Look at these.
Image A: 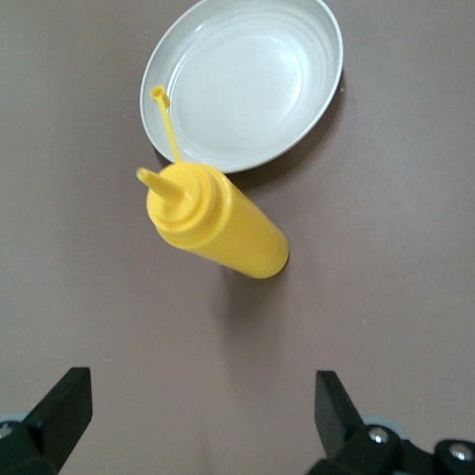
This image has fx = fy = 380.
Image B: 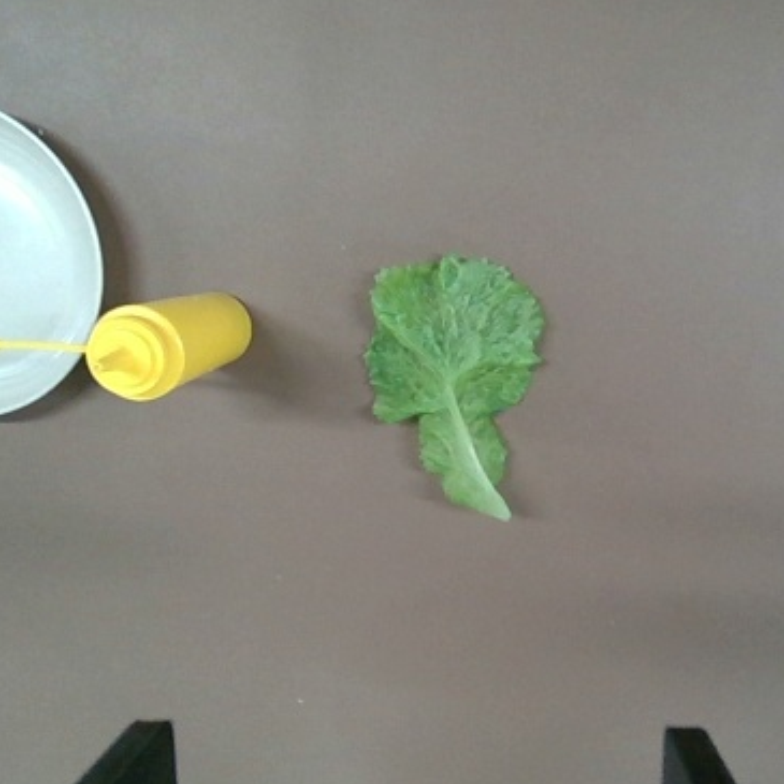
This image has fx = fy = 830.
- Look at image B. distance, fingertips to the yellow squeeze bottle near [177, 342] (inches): 12.1
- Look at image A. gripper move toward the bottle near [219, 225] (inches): right: 0.2 / up: 2.5 / forward: 1.7
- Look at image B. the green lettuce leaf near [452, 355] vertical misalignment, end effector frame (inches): up: 2.9
